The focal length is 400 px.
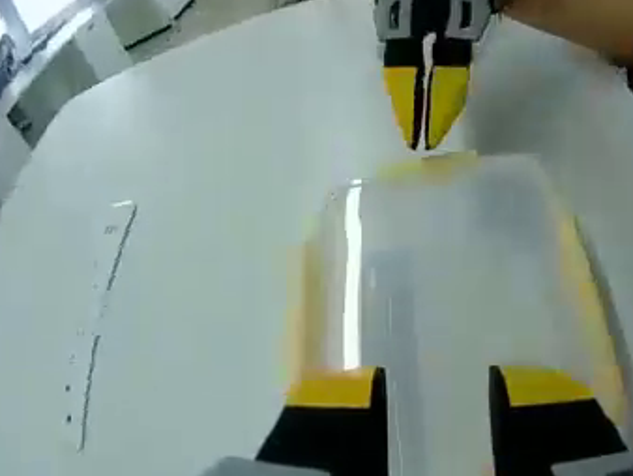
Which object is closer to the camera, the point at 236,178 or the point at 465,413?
the point at 465,413

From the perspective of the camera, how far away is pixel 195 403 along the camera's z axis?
12.90 inches

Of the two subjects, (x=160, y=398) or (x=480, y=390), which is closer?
(x=480, y=390)

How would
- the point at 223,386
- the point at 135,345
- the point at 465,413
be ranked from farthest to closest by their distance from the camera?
the point at 135,345
the point at 223,386
the point at 465,413

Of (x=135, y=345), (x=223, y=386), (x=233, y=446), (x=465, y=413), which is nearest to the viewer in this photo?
(x=465, y=413)

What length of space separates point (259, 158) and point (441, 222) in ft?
0.984

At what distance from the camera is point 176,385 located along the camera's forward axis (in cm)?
35.1

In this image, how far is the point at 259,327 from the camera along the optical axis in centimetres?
36.7

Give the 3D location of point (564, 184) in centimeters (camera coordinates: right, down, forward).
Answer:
(24.8, -5.0, 33.9)

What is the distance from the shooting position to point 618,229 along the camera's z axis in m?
0.274

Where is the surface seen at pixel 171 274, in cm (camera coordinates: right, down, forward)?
(-18.8, 5.0, 48.1)

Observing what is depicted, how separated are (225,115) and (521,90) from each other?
497 millimetres

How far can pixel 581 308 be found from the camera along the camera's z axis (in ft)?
0.796

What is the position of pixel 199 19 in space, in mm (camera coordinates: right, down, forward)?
(-1391, -2185, 3625)

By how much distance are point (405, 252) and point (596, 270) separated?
171 millimetres

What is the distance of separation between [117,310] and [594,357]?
0.520 m

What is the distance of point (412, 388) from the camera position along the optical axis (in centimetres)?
26.5

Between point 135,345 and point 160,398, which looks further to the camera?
point 135,345

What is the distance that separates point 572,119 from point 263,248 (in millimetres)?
397

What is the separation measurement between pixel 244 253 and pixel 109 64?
15.267ft

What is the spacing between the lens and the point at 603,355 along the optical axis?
0.692 feet

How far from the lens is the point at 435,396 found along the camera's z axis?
254 mm

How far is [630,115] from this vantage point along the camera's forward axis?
34.9cm
